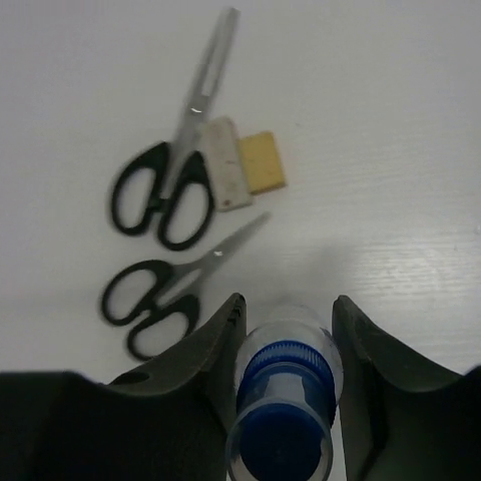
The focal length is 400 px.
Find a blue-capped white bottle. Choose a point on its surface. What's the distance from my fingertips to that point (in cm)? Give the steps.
Where the fingertips would meet: at (289, 305), depth ≈ 14.9 cm
Blue-capped white bottle: at (288, 376), depth ≈ 8.4 cm
Ahead = object depth - fingertip depth = 8.4 - 14.9 = -6.5 cm
Right of the fingertips ≈ 0.1 cm
Down from the fingertips ≈ 0.5 cm
Total distance = sqrt(ahead^2 + right^2 + down^2) = sqrt((-6.5)^2 + 0.1^2 + 0.5^2) = 6.5 cm
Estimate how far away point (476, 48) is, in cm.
23.1
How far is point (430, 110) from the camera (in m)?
0.230
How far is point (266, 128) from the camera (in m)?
0.235
